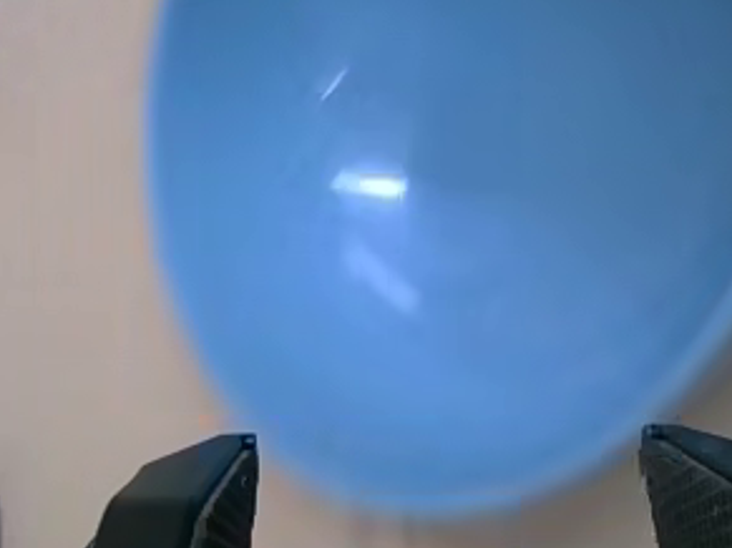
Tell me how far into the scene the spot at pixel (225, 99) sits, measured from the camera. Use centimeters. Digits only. 23.3
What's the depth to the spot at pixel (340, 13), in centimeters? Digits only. 23.0
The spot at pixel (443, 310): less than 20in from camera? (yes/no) yes
